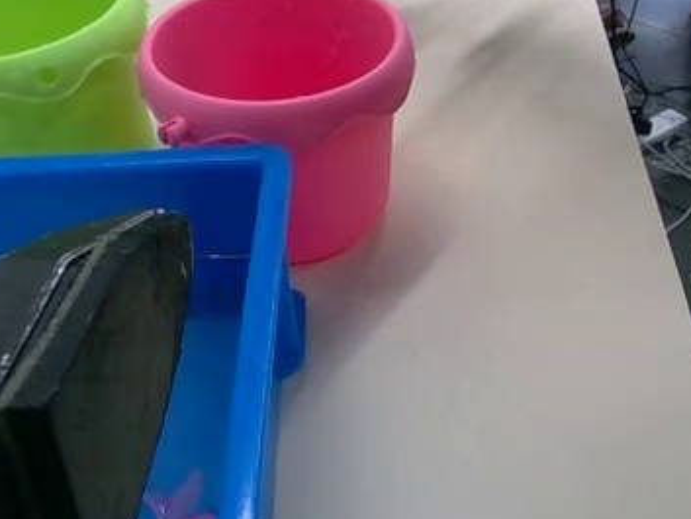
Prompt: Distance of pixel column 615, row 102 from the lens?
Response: 37.3 centimeters

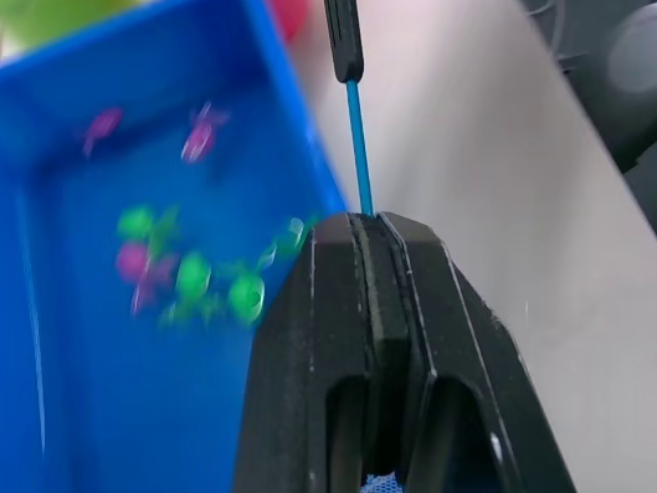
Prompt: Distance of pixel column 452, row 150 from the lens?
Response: 28.4 centimeters

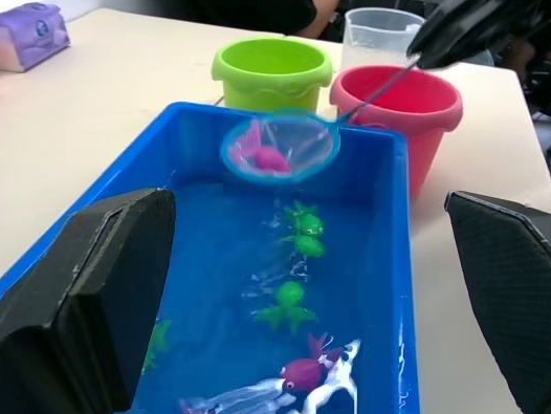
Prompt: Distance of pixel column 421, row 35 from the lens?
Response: 28.2 centimeters

